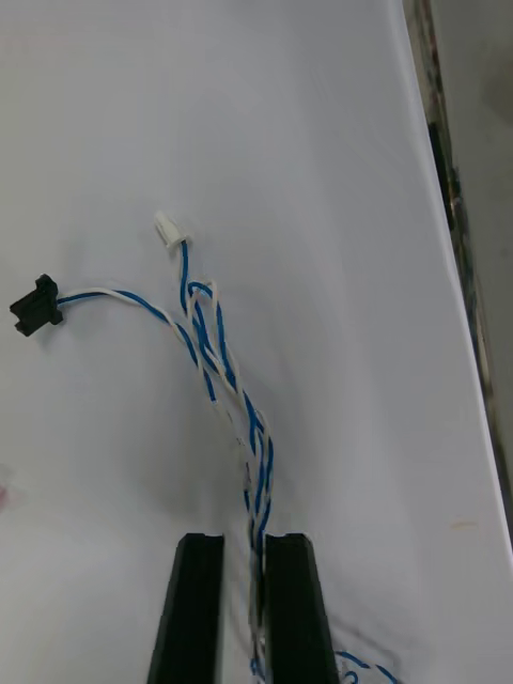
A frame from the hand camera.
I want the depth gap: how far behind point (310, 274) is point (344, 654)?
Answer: roughly 1 inch
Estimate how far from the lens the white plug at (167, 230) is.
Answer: roughly 4 inches
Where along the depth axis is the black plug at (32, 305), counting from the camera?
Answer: roughly 4 inches
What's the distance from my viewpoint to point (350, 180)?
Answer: roughly 4 inches
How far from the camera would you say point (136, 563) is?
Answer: roughly 5 inches
